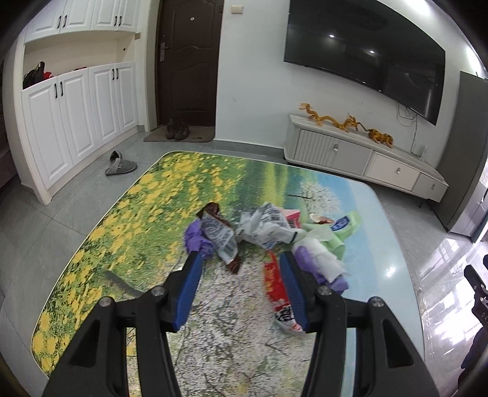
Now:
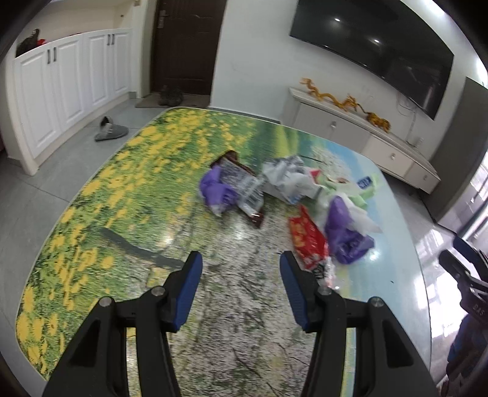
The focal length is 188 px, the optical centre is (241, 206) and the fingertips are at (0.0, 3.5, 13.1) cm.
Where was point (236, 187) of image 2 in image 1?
[216, 238]
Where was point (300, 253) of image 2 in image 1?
[270, 296]
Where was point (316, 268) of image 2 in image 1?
[283, 311]
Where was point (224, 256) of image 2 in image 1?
[203, 298]
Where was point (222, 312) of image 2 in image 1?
[197, 344]
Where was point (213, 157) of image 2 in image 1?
[201, 205]
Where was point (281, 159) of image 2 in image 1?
[256, 208]
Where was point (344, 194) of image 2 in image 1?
[315, 240]
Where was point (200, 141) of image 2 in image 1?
[191, 189]
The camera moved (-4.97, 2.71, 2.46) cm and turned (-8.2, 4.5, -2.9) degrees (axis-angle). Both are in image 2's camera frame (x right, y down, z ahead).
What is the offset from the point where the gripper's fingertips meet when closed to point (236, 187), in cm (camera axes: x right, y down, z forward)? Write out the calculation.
Same point in image 1: (216, 238)
Lens distortion: small
Corrected for the turn = (216, 238) rotated by (8.2, -4.5, 2.9) degrees = (200, 209)
Parallax in x = 200 - 236 = -36 px
Pixels from centre = 200 - 241 = -41 px
Depth = (focal length * move right - pixels from centre * move ahead) / parallax = (188 * (-4.97) - (-41) * 2.46) / (-36) = (-934.36 - (-100.86)) / (-36) = -833.5 / (-36) = 23.2 cm
Right of the camera = (x - centre x) * depth / focal length = (236 - 241) * 23.2 / 188 = -0.6 cm
Down from the camera = (y - centre y) * depth / focal length = (187 - 206) * 23.2 / 188 = -2.3 cm
Offset = (right, down, depth) - fingertips = (-0.6, -2.3, 23.2) - (0.0, 3.5, 13.1) = (-0.6, -5.8, 10.1) cm
Would closing now pinch that exact spot? no
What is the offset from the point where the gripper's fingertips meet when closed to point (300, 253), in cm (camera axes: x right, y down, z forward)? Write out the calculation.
Same point in image 1: (270, 296)
Lens distortion: small
Corrected for the turn = (270, 296) rotated by (8.2, -4.5, 2.9) degrees = (250, 265)
Parallax in x = 250 - 300 = -50 px
Pixels from centre = 250 - 241 = 9 px
Depth = (focal length * move right - pixels from centre * move ahead) / parallax = (188 * (-4.97) - 9 * 2.46) / (-50) = (-934.36 - 22.14) / (-50) = -956.5 / (-50) = 19.1 cm
Right of the camera ~ 6.4 cm
Down from the camera ~ 5.1 cm
Offset = (right, down, depth) - fingertips = (6.4, 5.1, 19.1) - (0.0, 3.5, 13.1) = (6.4, 1.6, 6.0) cm
Would closing now pinch that exact spot? no
